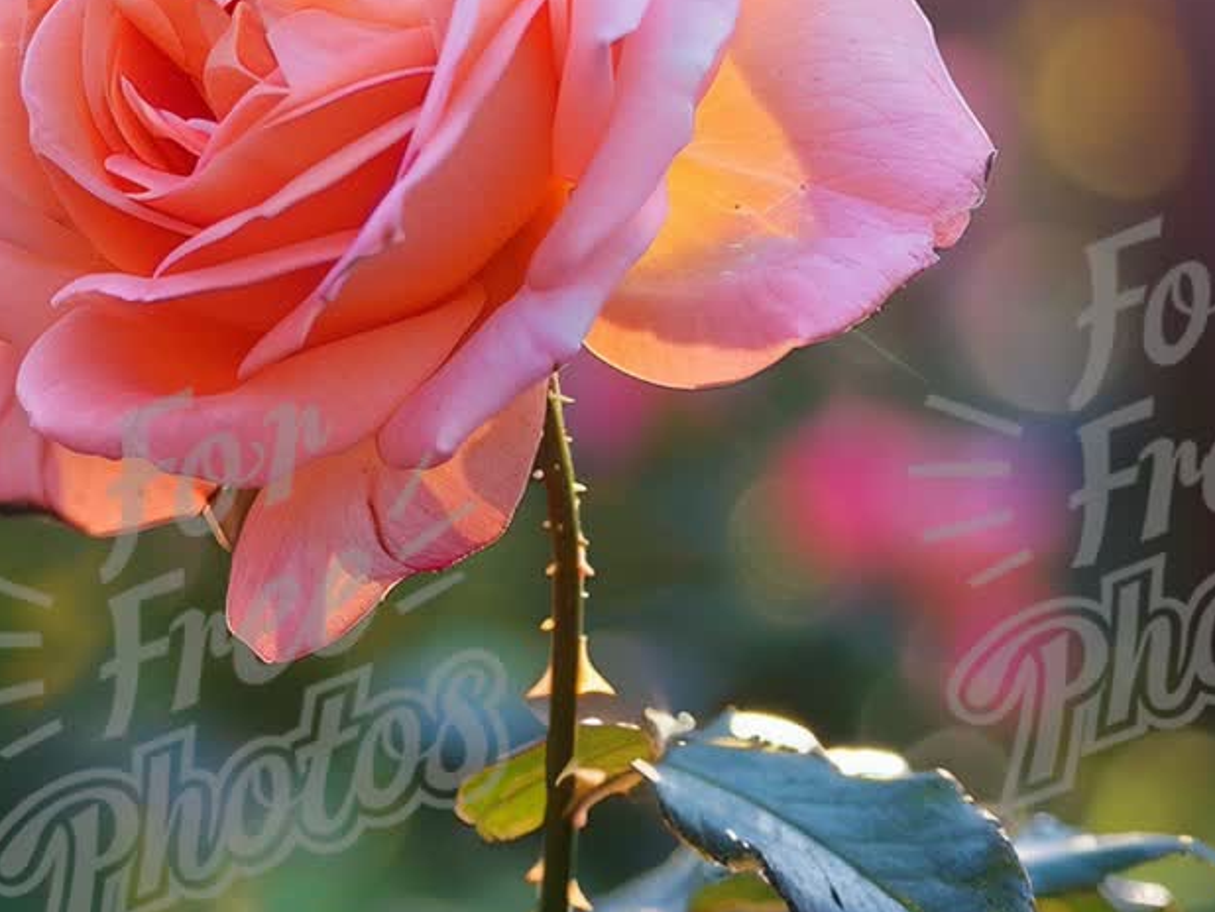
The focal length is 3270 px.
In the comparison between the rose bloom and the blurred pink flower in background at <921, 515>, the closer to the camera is the rose bloom.
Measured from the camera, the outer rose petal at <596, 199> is twenty-nine centimetres away.
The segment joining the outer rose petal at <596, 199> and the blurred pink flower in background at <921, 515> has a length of forty-eight centimetres.
